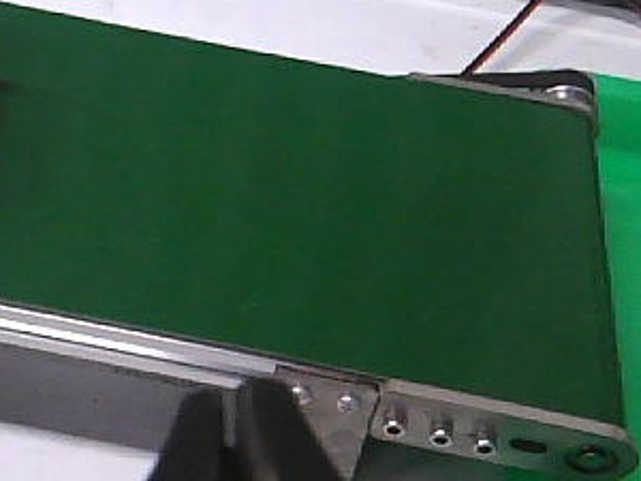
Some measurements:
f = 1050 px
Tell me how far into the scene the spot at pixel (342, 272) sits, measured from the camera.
Somewhere near 35.8 cm.
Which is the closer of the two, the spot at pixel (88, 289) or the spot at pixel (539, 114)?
The spot at pixel (88, 289), by the look of it.
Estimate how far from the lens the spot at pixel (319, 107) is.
Roughly 41.0 cm from the viewpoint.
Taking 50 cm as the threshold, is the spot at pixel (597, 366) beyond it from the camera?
no
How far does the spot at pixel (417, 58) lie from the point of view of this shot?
I'd estimate 55.1 cm.
